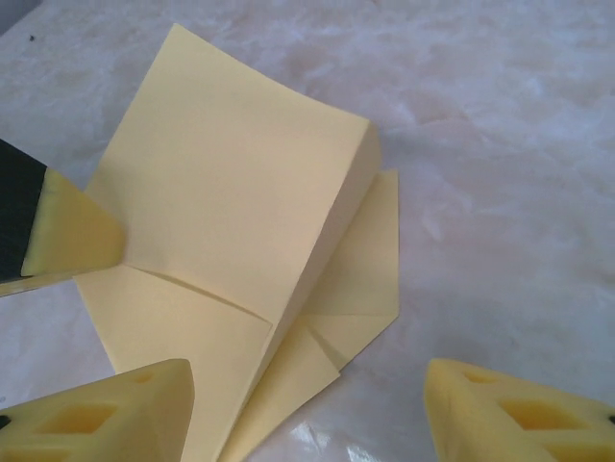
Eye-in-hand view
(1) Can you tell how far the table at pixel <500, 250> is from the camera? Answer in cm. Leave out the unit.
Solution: 20.0
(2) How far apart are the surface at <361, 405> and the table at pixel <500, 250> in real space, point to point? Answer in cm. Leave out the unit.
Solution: 10.8
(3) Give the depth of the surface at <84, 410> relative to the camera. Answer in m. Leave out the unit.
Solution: 0.070
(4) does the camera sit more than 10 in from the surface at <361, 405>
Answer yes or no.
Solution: No.
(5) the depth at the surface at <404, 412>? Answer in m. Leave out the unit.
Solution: 0.170
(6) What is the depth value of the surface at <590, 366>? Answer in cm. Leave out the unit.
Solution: 16.4
